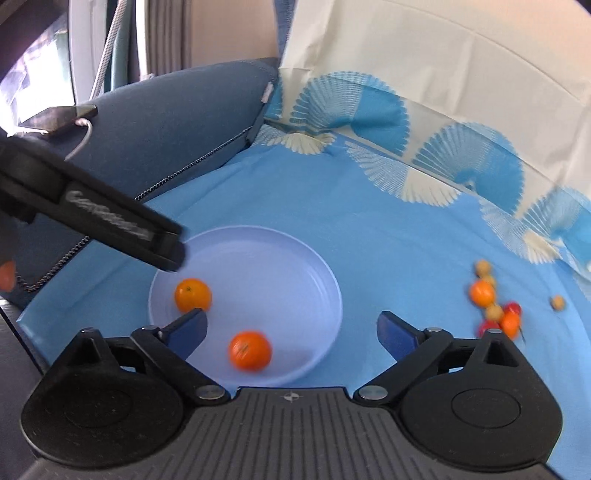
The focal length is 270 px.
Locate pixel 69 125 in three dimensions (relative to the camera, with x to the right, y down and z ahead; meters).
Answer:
(-0.249, -0.137, 0.210)

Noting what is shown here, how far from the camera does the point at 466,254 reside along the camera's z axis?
379 mm

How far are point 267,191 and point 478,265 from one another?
1.128 feet

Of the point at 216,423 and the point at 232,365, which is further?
the point at 232,365

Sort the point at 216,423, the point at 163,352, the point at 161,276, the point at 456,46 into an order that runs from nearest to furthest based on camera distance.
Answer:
the point at 216,423 < the point at 163,352 < the point at 161,276 < the point at 456,46

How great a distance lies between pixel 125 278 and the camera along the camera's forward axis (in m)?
0.27

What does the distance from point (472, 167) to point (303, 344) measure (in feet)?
1.63

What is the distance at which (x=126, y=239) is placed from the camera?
0.10m

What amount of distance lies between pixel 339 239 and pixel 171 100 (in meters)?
0.33

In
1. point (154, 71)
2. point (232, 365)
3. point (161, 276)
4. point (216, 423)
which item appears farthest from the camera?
point (154, 71)

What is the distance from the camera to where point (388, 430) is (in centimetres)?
4.4

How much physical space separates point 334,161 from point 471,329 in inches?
14.86

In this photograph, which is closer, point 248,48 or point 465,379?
point 465,379

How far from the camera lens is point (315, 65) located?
485mm

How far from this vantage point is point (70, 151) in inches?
8.59

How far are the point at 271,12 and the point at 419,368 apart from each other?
35.01 inches

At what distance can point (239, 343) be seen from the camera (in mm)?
217

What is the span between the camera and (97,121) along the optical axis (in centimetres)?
25.0

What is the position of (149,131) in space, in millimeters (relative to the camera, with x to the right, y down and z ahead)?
(-193, -157, 314)

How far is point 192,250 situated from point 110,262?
10.2 centimetres

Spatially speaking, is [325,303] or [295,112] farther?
[295,112]

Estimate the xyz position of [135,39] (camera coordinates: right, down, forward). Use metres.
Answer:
(-0.439, -0.585, 0.514)

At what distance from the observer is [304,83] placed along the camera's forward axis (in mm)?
506
